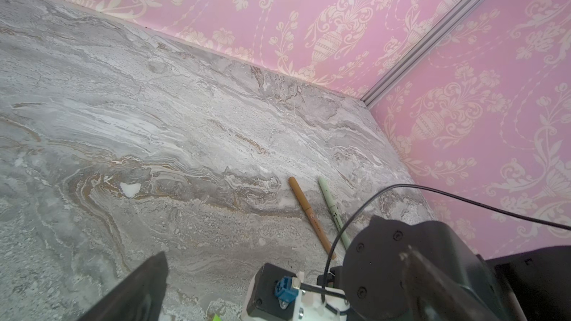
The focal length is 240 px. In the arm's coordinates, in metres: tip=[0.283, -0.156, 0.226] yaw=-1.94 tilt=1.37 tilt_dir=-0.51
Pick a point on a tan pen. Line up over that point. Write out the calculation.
Tan pen: at (305, 207)
Going straight down, the gripper lands: below the picture
Offset right in the picture ~ 0.176 m
Offset up in the picture ~ 0.189 m
Picture right, in the arm's axes = (cos(yaw), sin(yaw)) = (cos(-1.94), sin(-1.94)) = (-0.361, -0.933)
Picture up, in the arm's axes = (-sin(yaw), cos(yaw)) = (0.933, -0.361)
Move = offset right * picture right + offset up * picture up = 0.176 * (-0.361, -0.933) + 0.189 * (0.933, -0.361) = (0.113, -0.232) m
Target = tip + move = (0.283, -0.156) + (0.113, -0.232) = (0.396, -0.388) m
Length of the move = sqrt(0.113**2 + (-0.232)**2) = 0.258 m
Already lined up (within 0.02 m)? 0.258 >= 0.02, so no
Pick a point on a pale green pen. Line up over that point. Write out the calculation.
Pale green pen: at (320, 179)
Going straight down, the gripper lands: below the picture
Offset right in the picture ~ 0.217 m
Offset up in the picture ~ 0.261 m
Picture right, in the arm's axes = (cos(yaw), sin(yaw)) = (cos(-1.94), sin(-1.94)) = (-0.361, -0.933)
Picture up, in the arm's axes = (-sin(yaw), cos(yaw)) = (0.933, -0.361)
Move = offset right * picture right + offset up * picture up = 0.217 * (-0.361, -0.933) + 0.261 * (0.933, -0.361) = (0.165, -0.297) m
Target = tip + move = (0.283, -0.156) + (0.165, -0.297) = (0.448, -0.453) m
Length of the move = sqrt(0.165**2 + (-0.297)**2) = 0.340 m
Already lined up (within 0.02 m)? 0.340 >= 0.02, so no
